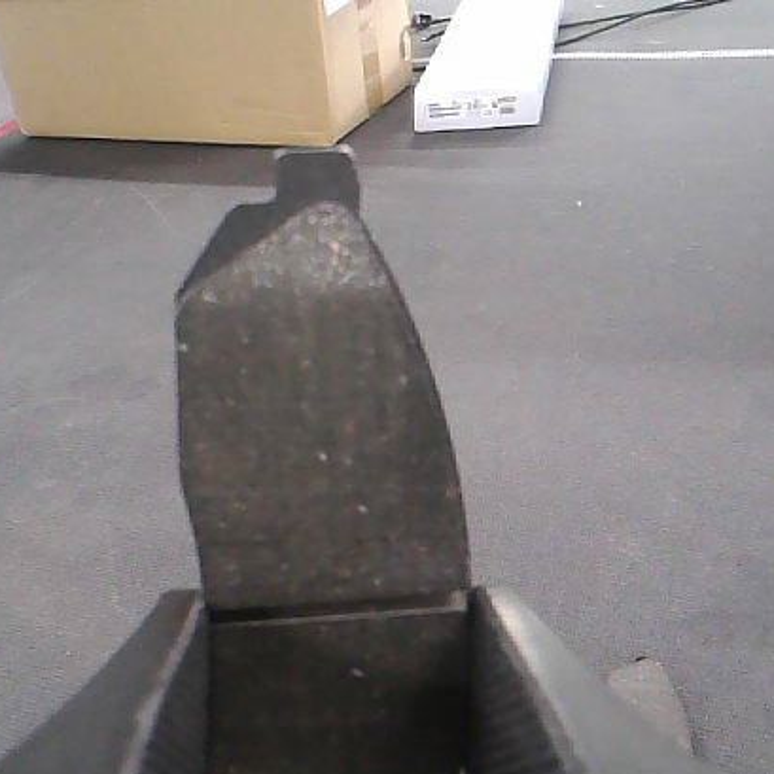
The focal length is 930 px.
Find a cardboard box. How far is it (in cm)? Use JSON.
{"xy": [197, 65], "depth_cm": 105.8}
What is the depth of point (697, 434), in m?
0.544
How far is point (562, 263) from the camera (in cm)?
74.8
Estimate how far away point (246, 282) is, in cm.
10.9
